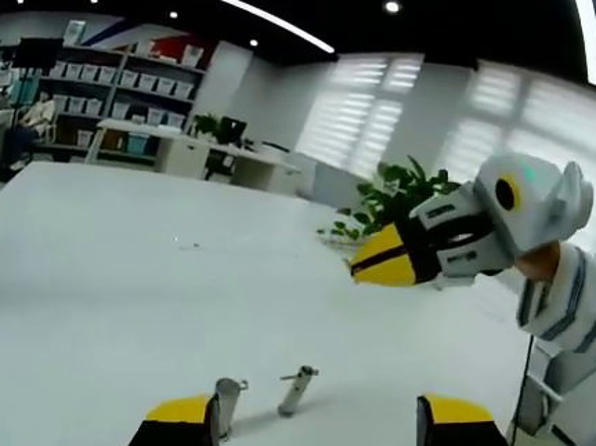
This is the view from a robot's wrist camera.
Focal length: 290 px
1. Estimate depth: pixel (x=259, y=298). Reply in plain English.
Measured from the camera, pixel (x=259, y=298) is 442 millimeters away.
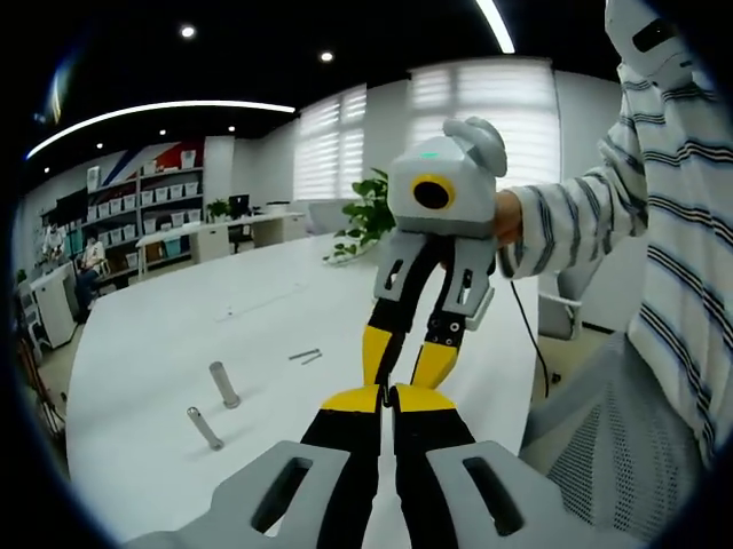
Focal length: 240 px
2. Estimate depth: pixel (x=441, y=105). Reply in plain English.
Measured from the camera, pixel (x=441, y=105) is 2161 millimeters away.
